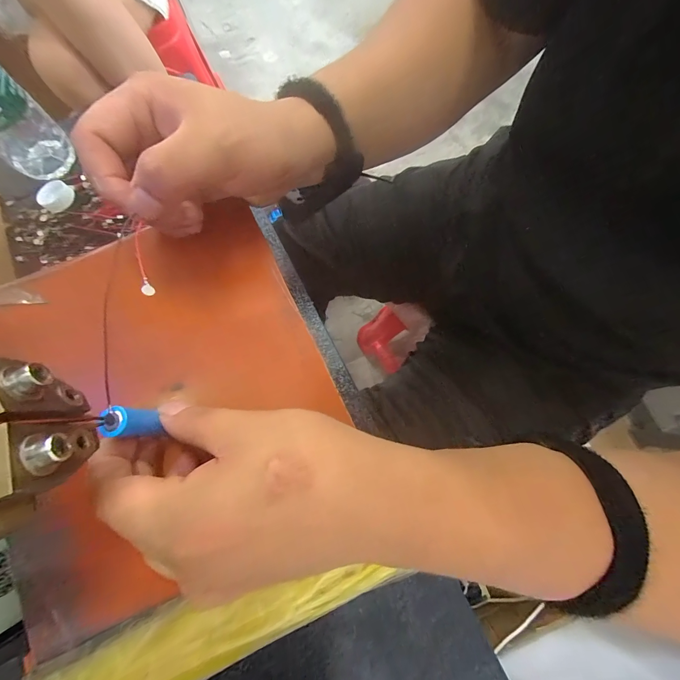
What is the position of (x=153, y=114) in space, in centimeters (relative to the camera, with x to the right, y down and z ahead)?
(-9.2, -11.1, 15.6)

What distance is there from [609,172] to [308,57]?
4.503 ft

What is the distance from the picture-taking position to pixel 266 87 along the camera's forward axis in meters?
1.173

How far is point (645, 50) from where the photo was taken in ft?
0.850

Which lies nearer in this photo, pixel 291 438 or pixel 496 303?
pixel 291 438

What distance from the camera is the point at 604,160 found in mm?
316

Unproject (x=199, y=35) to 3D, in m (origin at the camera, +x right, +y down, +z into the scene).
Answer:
(-0.531, -1.148, 1.197)

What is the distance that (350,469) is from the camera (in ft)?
0.445

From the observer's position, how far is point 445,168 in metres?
0.462

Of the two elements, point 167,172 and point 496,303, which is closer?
point 167,172

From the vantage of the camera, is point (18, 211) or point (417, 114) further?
point (18, 211)

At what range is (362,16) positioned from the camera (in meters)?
1.301

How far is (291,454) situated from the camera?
0.438 ft

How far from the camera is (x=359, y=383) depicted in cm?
101.4

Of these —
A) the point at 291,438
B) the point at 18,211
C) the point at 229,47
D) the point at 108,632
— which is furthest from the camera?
the point at 229,47

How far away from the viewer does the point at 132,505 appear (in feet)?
0.396

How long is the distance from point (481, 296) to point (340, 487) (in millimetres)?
364

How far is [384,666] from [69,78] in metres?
0.988

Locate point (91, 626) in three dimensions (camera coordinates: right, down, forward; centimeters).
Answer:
(-13.0, 15.0, 16.6)

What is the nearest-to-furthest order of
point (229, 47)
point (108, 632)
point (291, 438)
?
point (291, 438)
point (108, 632)
point (229, 47)

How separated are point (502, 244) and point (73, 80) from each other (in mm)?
823

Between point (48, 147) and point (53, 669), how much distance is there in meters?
0.460

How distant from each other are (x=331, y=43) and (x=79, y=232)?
143.5cm
